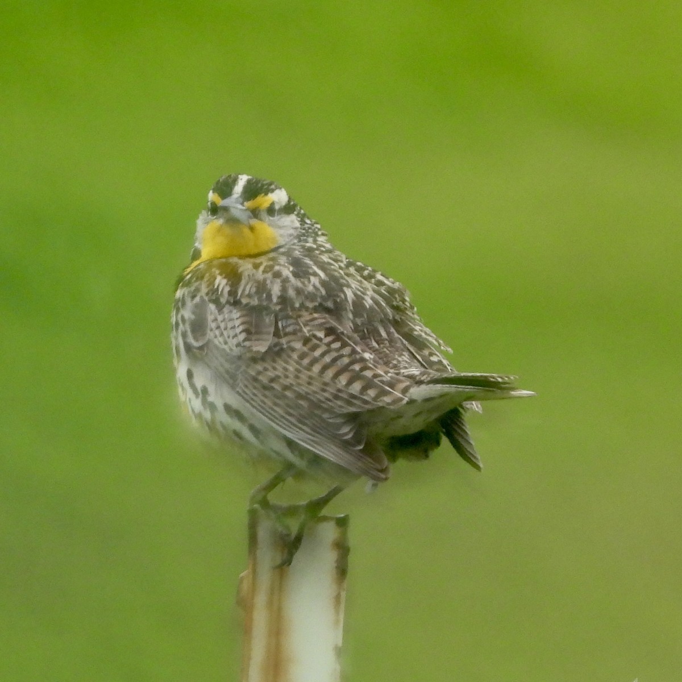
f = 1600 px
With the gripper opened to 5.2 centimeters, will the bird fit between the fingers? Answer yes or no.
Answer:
No
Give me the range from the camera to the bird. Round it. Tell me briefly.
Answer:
That's 70 centimeters.
